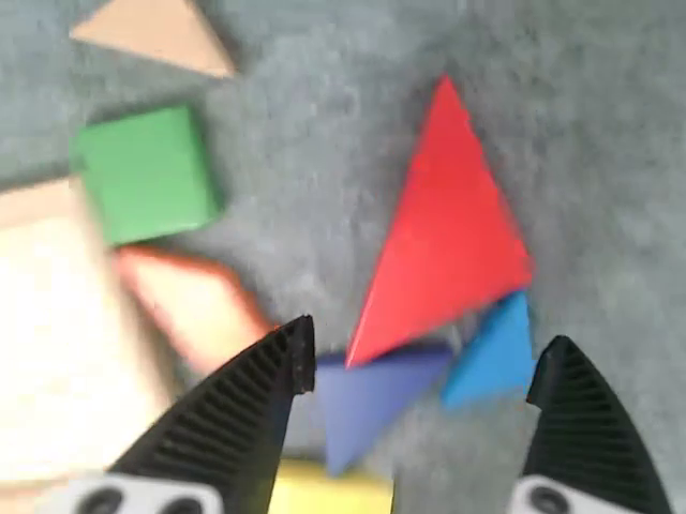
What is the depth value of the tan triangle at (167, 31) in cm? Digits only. 13.0
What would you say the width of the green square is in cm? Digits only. 3.6
